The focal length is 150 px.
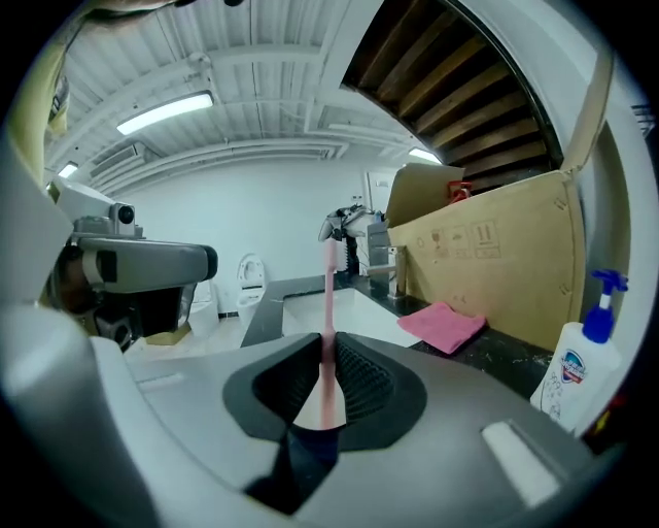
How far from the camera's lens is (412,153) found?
227.3cm

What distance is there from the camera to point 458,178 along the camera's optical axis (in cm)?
55.6

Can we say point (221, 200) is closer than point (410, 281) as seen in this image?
No

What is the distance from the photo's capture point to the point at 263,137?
202.5 centimetres

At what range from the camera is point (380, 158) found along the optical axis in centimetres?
266.5

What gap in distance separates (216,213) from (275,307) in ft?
7.964

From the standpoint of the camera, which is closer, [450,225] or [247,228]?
[450,225]

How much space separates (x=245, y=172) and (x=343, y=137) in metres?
1.655

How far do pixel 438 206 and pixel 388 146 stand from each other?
7.981 feet

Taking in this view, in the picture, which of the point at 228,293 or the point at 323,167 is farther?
the point at 323,167

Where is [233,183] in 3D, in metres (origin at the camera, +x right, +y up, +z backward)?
(-1.539, 1.228, -2.114)

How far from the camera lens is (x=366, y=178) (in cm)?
261.3

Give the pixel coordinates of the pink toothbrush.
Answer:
(326, 298)

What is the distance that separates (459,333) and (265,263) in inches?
95.58

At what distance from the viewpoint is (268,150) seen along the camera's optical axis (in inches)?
74.68

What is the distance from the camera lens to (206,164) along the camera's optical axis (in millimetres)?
1829

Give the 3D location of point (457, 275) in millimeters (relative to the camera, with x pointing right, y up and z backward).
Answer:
(287, -36, -291)

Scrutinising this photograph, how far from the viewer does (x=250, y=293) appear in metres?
2.116
